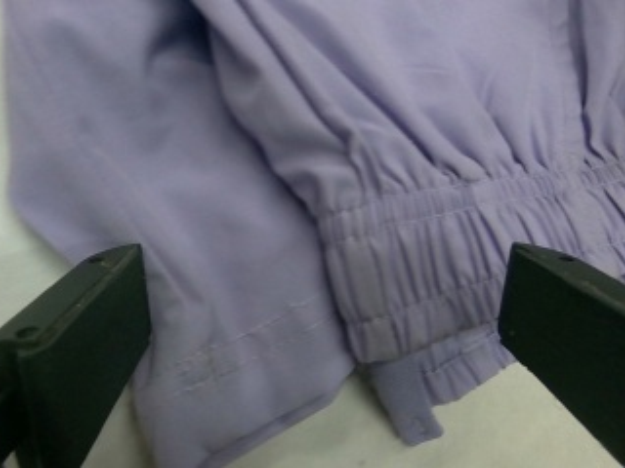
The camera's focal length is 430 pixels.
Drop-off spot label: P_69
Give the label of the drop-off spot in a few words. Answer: Drop-off spot P_69
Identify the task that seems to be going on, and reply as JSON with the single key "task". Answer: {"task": "handling a piece of clothing"}
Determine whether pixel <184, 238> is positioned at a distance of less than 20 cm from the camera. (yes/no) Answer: Yes
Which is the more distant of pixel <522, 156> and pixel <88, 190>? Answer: Pixel <522, 156>
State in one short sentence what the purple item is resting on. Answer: The purple item is lying on a pale, whitish surface.
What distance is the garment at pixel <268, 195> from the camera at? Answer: 10.7 cm
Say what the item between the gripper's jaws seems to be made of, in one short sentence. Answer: It seems to be made of thin woven fabric.
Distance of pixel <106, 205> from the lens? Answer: 9.4 cm
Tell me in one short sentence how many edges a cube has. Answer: A cube has twelve edges.
